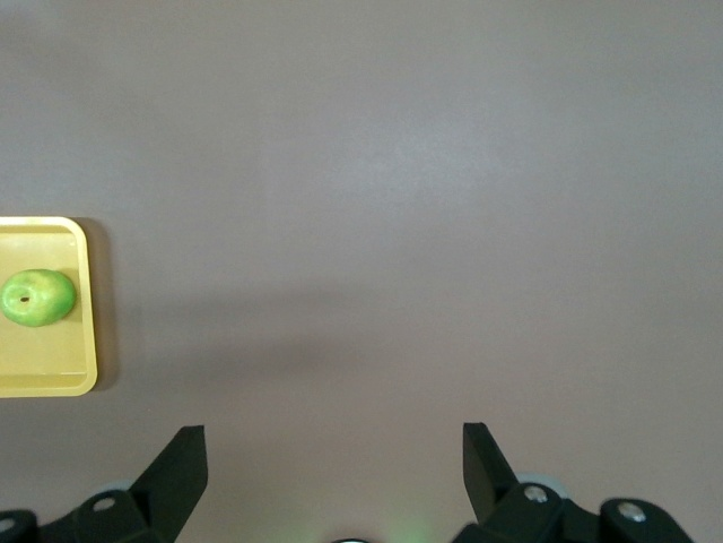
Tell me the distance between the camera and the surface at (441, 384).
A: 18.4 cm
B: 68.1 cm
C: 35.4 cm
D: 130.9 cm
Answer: B: 68.1 cm
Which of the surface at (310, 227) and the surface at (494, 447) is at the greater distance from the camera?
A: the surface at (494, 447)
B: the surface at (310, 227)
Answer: B: the surface at (310, 227)
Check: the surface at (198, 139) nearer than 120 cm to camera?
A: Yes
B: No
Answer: A: Yes
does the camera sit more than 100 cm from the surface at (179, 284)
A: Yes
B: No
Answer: B: No
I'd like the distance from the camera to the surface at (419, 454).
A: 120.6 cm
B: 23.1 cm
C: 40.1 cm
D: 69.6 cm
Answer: D: 69.6 cm
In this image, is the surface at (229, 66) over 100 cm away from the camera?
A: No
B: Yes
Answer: A: No
